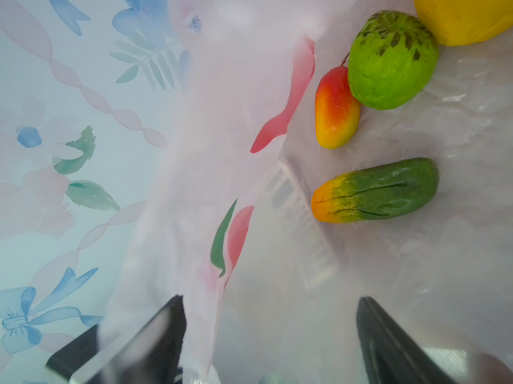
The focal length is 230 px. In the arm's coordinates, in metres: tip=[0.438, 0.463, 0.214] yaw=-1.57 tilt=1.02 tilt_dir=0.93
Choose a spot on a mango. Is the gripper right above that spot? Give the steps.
Mango: pixel (335, 104)
Where the gripper would land: (430, 246)
Offset right in the image: about -0.068 m
Offset up in the image: about 0.133 m
Image right, in the arm's axes = (cos(yaw), sin(yaw)) = (cos(-1.57), sin(-1.57)) = (0.001, -1.000)
Image up, in the arm's axes = (-sin(yaw), cos(yaw)) = (1.000, 0.001)
Move = offset right * image right + offset up * image up = -0.068 * (0.001, -1.000) + 0.133 * (1.000, 0.001) = (0.133, 0.068) m
New position = tip + move = (0.438, 0.463) + (0.133, 0.068) = (0.571, 0.531) m
Distance to move = sqrt(0.133^2 + 0.068^2) = 0.149 m
Lined up (within 0.02 m)? 0.149 >= 0.02, so no
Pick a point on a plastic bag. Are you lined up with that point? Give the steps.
Plastic bag: pixel (491, 273)
Where the gripper would land: (430, 246)
Offset right in the image: about 0.040 m
Offset up in the image: about -0.013 m
Image right, in the arm's axes = (cos(yaw), sin(yaw)) = (cos(-1.57), sin(-1.57)) = (0.001, -1.000)
Image up, in the arm's axes = (-sin(yaw), cos(yaw)) = (1.000, 0.001)
Move = offset right * image right + offset up * image up = 0.040 * (0.001, -1.000) + (-0.013) * (1.000, 0.001) = (-0.013, -0.040) m
New position = tip + move = (0.438, 0.463) + (-0.013, -0.040) = (0.425, 0.423) m
Distance to move = sqrt((-0.013)^2 + (-0.040)^2) = 0.042 m
Lined up (within 0.02 m)? 0.042 >= 0.02, so no
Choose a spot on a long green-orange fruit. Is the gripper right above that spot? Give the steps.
Long green-orange fruit: pixel (383, 191)
Where the gripper would land: (430, 246)
Offset right in the image: about -0.023 m
Offset up in the image: about 0.046 m
Image right, in the arm's axes = (cos(yaw), sin(yaw)) = (cos(-1.57), sin(-1.57)) = (0.001, -1.000)
Image up, in the arm's axes = (-sin(yaw), cos(yaw)) = (1.000, 0.001)
Move = offset right * image right + offset up * image up = -0.023 * (0.001, -1.000) + 0.046 * (1.000, 0.001) = (0.046, 0.023) m
New position = tip + move = (0.438, 0.463) + (0.046, 0.023) = (0.484, 0.486) m
Distance to move = sqrt(0.046^2 + 0.023^2) = 0.051 m
Lined up (within 0.02 m)? 0.051 >= 0.02, so no
